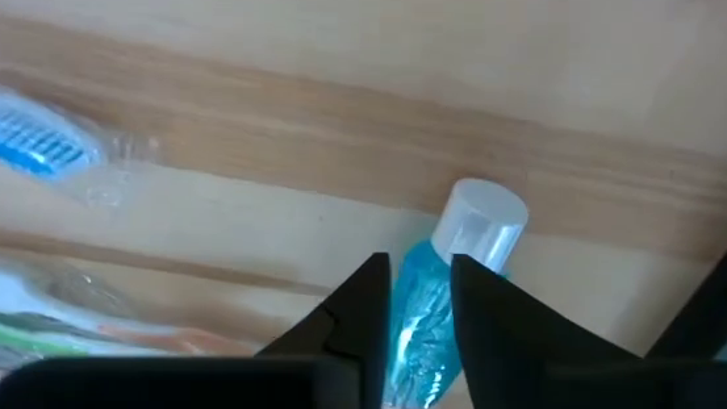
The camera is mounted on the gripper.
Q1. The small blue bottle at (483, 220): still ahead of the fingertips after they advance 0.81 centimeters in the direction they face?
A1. yes

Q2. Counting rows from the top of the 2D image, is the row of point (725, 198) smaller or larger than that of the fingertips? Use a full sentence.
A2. The row number is smaller for point (725, 198).

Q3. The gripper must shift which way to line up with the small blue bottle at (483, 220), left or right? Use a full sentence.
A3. To reach the small blue bottle at (483, 220), the hand has to go right.

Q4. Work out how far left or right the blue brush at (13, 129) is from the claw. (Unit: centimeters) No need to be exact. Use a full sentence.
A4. To line the gripper up with the blue brush at (13, 129), it needs to move 11 centimeters to the left.

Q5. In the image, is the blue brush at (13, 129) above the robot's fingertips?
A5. Yes.

